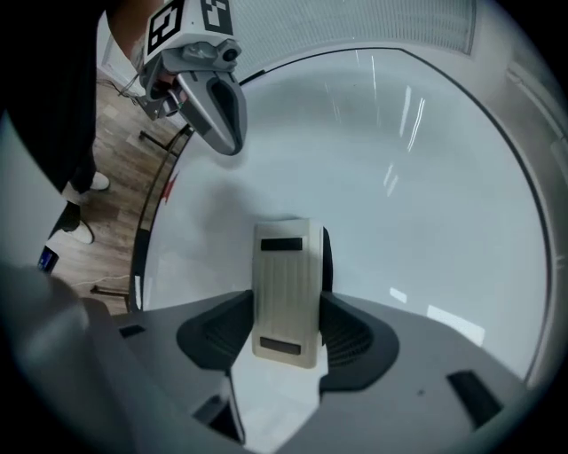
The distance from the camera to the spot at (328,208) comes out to 13.3 cm.
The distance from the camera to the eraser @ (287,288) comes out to 9.1 cm.
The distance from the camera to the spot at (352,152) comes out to 13.9 cm.
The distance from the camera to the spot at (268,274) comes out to 9.6 cm.
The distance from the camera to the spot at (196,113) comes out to 9.3 cm.
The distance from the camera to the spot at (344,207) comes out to 12.7 cm.
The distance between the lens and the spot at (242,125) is 14.3 cm.
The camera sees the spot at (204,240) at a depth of 20.5 cm.
